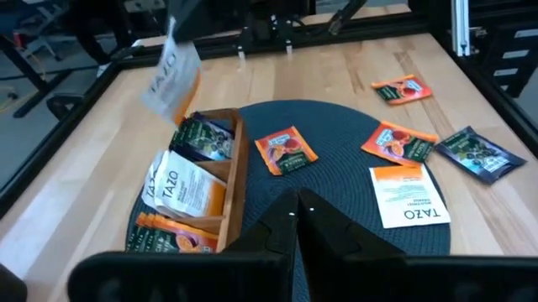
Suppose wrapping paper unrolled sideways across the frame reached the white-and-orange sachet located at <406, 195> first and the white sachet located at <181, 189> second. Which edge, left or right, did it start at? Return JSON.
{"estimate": "right"}

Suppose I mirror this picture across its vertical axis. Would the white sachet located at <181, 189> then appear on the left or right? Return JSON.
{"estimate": "right"}

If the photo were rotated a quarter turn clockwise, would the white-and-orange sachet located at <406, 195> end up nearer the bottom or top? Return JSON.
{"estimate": "bottom"}

